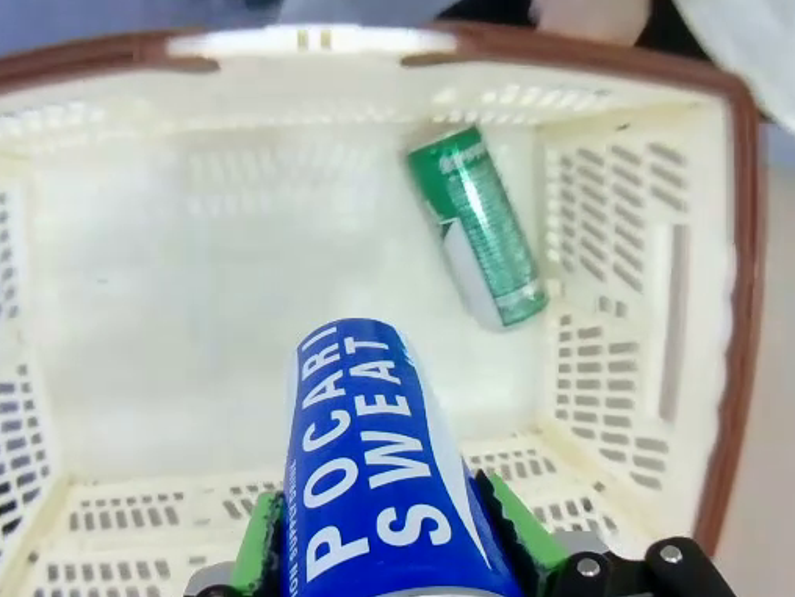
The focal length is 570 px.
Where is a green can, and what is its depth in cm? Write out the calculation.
Location: (478, 226)
Edges: (439, 138), (518, 324)
Size in pixels = √((518 − 439)² + (324 − 138)²) = 202 px
Real size ≈ 12.7 cm
Distance = focal length × real size ÷ size in pixels = 570 × 12.7 ÷ 202 = 35.8 cm
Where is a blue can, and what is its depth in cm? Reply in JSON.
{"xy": [381, 469], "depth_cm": 12.1}
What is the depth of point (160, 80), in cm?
17.6
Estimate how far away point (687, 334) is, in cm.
25.3
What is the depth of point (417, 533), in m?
0.102
